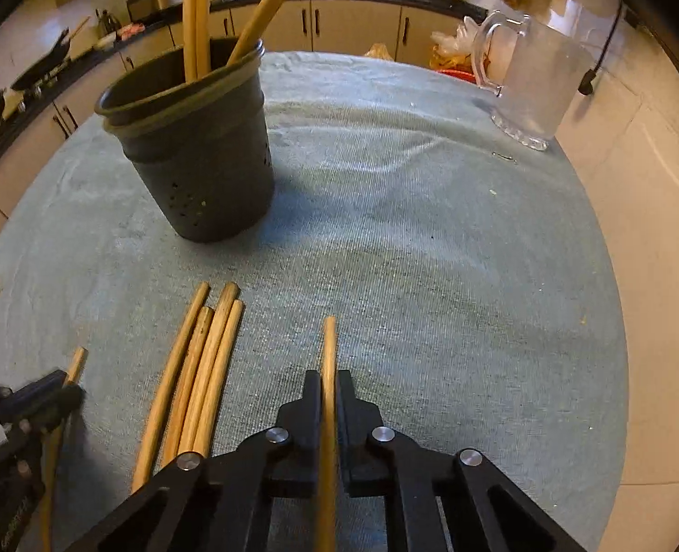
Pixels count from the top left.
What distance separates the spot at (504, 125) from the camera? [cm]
about 25.1 centimetres
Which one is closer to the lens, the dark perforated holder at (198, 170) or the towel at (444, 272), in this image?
the dark perforated holder
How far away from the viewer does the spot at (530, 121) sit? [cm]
about 22.7 centimetres
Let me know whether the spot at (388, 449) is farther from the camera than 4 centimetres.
yes
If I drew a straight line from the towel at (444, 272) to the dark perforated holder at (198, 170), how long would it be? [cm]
about 13.7 centimetres
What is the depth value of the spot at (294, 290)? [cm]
about 14.4 centimetres
